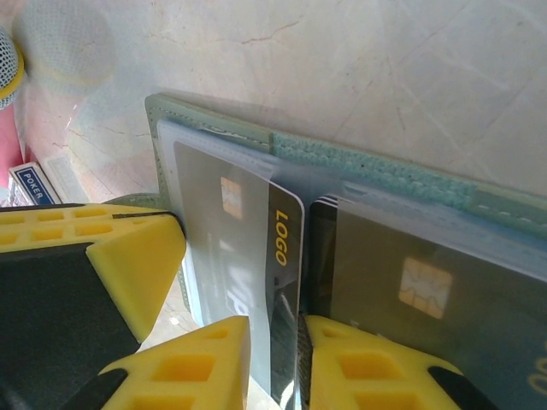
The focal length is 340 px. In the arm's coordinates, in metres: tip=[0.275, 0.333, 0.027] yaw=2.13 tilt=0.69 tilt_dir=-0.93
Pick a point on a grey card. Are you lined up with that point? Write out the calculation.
Grey card: at (234, 256)
Spot straight below the gripper: (283, 323)
Offset right in the picture ≈ -0.022 m
Offset up in the picture ≈ 0.012 m
Picture right, in the arm's axes = (cos(yaw), sin(yaw)) = (cos(2.13), sin(2.13)) = (-0.531, 0.848)
Picture up, in the arm's axes = (-sin(yaw), cos(yaw)) = (-0.848, -0.531)
Move = offset right × picture right + offset up × picture up = -0.022 × (-0.531, 0.848) + 0.012 × (-0.848, -0.531) = (0.002, -0.025) m
Target = tip + move = (0.275, 0.333) + (0.002, -0.025) = (0.277, 0.308) m
Distance to move = √(0.002² + (-0.025)²) = 0.025 m
Lined up (within 0.02 m)? 0.025 ≥ 0.02, so no
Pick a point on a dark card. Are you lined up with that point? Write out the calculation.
Dark card: at (410, 299)
Spot straight below the gripper: (283, 323)
Offset right in the picture ≈ 0.029 m
Offset up in the picture ≈ 0.024 m
Picture right, in the arm's axes = (cos(yaw), sin(yaw)) = (cos(2.13), sin(2.13)) = (-0.531, 0.848)
Picture up, in the arm's axes = (-sin(yaw), cos(yaw)) = (-0.848, -0.531)
Move = offset right × picture right + offset up × picture up = 0.029 × (-0.531, 0.848) + 0.024 × (-0.848, -0.531) = (-0.036, 0.012) m
Target = tip + move = (0.275, 0.333) + (-0.036, 0.012) = (0.239, 0.345) m
Distance to move = √((-0.036)² + 0.012²) = 0.038 m
Lined up (within 0.02 m)? 0.038 ≥ 0.02, so no
